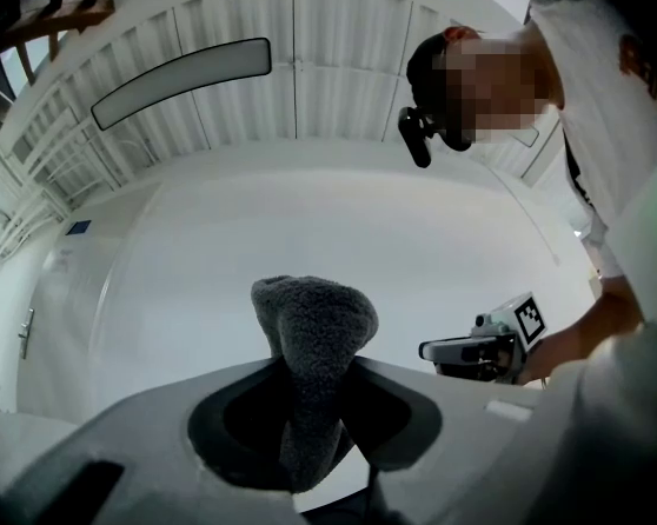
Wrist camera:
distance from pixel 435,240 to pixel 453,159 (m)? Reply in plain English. A string stretched from pixel 435,240 to pixel 453,159 would measure 1.337 m.
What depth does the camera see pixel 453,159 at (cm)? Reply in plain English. The depth of pixel 453,159 is 146.0 cm.
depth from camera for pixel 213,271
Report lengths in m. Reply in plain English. Looking through the camera, pixel 213,271 is about 0.629 m away.
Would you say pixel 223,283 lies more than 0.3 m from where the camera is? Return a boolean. true
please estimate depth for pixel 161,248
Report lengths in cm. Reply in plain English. The range from the camera to pixel 161,248 is 65.6 cm.
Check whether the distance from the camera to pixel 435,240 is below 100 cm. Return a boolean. true
